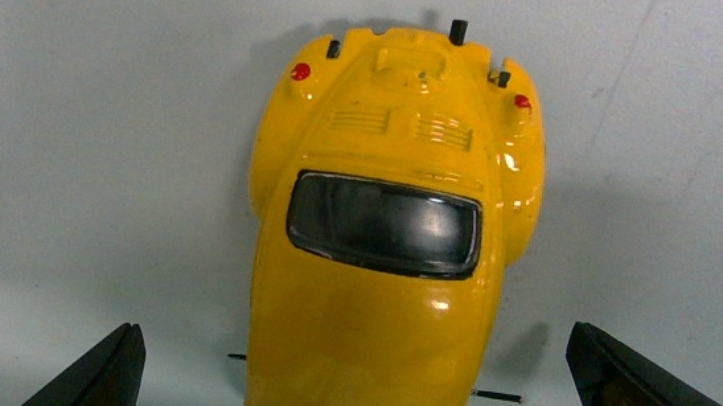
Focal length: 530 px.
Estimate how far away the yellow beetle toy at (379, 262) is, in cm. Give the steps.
Physical size ≈ 3.7 cm
Endpoints: (258, 239), (501, 287)
Size in pixels = √((501 − 258)² + (287 − 239)²) = 248 px
Depth = focal length × physical size ÷ size in pixels = 530 × 3.7 ÷ 248 = 7.9 cm
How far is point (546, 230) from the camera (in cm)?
10.3
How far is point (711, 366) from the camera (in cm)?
11.0
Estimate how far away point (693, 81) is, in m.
0.086
